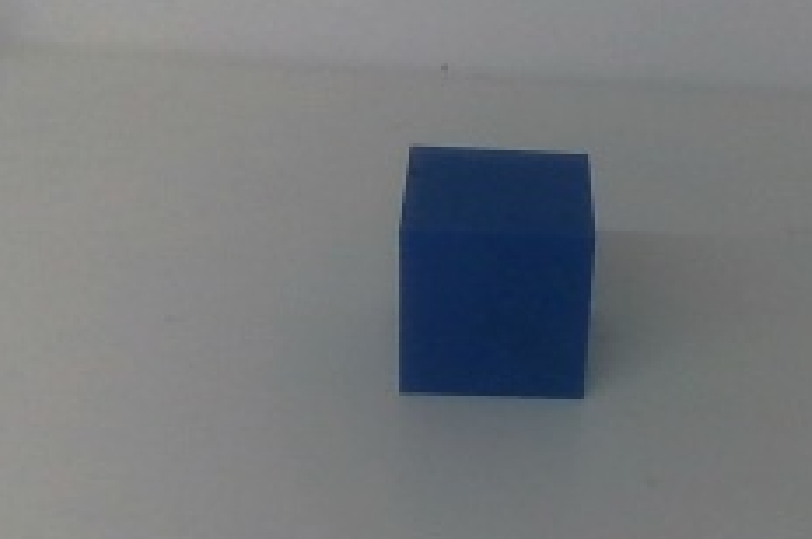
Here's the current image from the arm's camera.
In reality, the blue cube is 4.9cm wide.
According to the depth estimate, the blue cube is 41.0cm from the camera.
